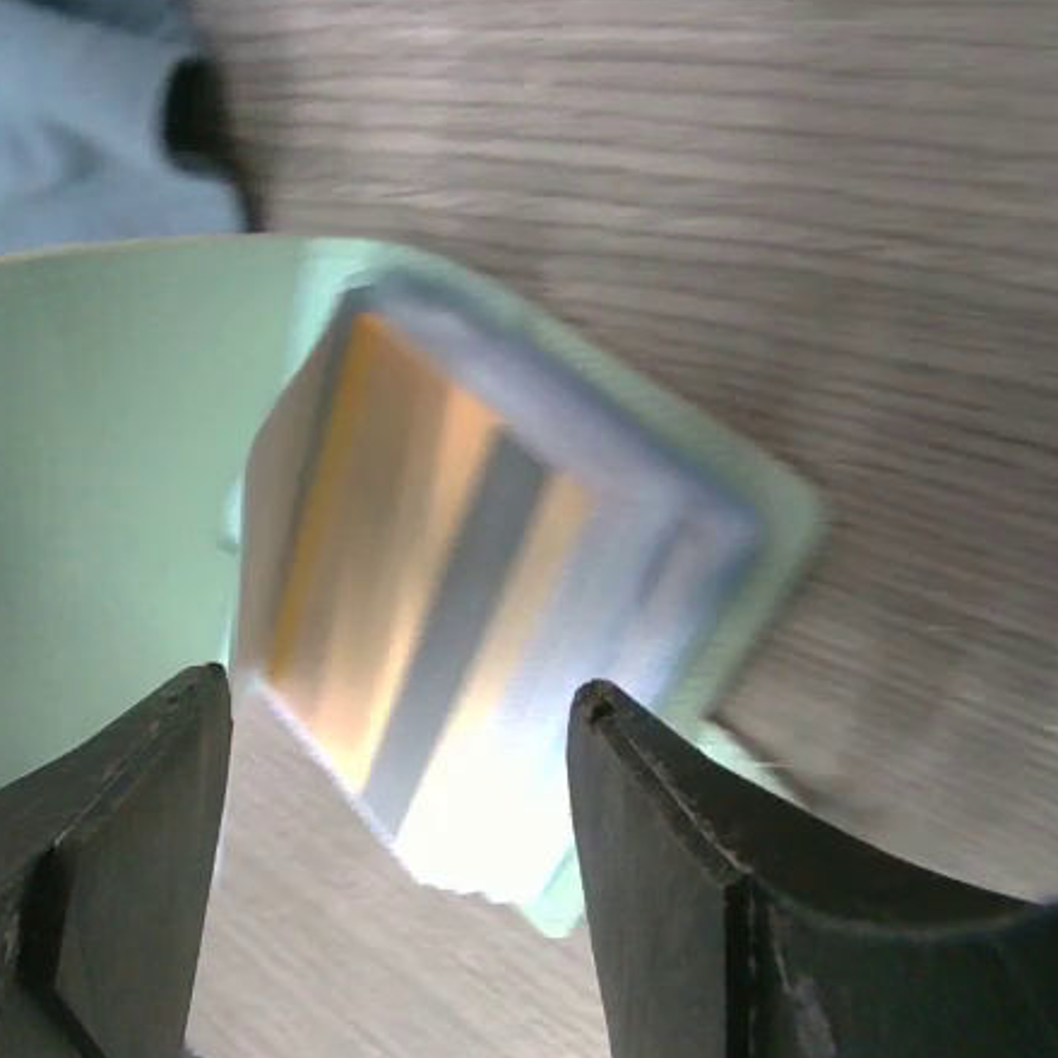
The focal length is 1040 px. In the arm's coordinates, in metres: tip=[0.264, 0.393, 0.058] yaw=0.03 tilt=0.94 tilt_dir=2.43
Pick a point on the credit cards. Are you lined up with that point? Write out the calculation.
Credit cards: at (470, 575)
Going straight down, the gripper lands at: (493, 661)
Gap right in the image ≈ -0.005 m
Gap up in the image ≈ 0.014 m
Image right, in the arm's axes = (cos(yaw), sin(yaw)) = (cos(0.03), sin(0.03)) = (1.000, 0.030)
Image up, in the arm's axes = (-sin(yaw), cos(yaw)) = (-0.030, 1.000)
Move = gap right · image right + gap up · image up = -0.005 · (1.000, 0.030) + 0.014 · (-0.030, 1.000) = (-0.005, 0.014) m
New position = tip + move = (0.264, 0.393) + (-0.005, 0.014) = (0.259, 0.407) m
Distance to move = √((-0.005)² + 0.014²) = 0.015 m
Lined up (within 0.02 m)? 0.015 < 0.02, so yes
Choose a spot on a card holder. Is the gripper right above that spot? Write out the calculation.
Card holder: at (94, 506)
Going straight down, the gripper lands at: (493, 661)
Gap right in the image ≈ -0.046 m
Gap up in the image ≈ 0.024 m
Image right, in the arm's axes = (cos(yaw), sin(yaw)) = (cos(0.03), sin(0.03)) = (1.000, 0.030)
Image up, in the arm's axes = (-sin(yaw), cos(yaw)) = (-0.030, 1.000)
Move = gap right · image right + gap up · image up = -0.046 · (1.000, 0.030) + 0.024 · (-0.030, 1.000) = (-0.047, 0.023) m
New position = tip + move = (0.264, 0.393) + (-0.047, 0.023) = (0.217, 0.416) m
Distance to move = √((-0.047)² + 0.023²) = 0.052 m
Lined up (within 0.02 m)? 0.052 ≥ 0.02, so no
